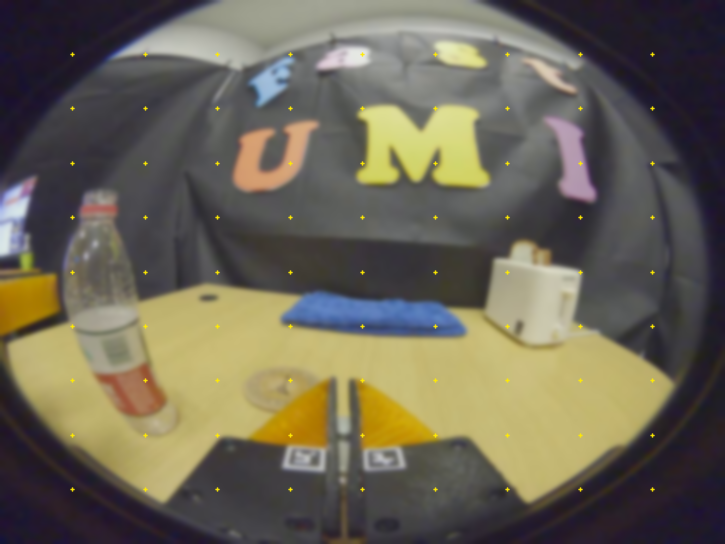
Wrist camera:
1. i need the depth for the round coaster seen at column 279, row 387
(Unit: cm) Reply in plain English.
Roughly 23.0 cm.
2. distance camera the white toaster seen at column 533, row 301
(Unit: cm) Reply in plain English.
35.2 cm.
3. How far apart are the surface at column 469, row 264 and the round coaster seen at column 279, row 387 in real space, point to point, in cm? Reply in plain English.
About 51.3 cm apart.
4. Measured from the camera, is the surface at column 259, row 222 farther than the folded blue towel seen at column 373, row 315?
yes
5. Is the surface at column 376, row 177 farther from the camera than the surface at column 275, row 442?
yes
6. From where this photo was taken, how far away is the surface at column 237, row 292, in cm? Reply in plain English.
Roughly 63.9 cm from the viewpoint.
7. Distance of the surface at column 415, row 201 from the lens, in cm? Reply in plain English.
That's 57.8 cm.
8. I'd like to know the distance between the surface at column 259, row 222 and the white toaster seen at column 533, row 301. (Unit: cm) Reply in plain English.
Close to 71.4 cm.
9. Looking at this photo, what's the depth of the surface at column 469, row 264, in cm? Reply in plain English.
I'd say 56.0 cm.
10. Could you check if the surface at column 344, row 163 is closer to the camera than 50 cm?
no
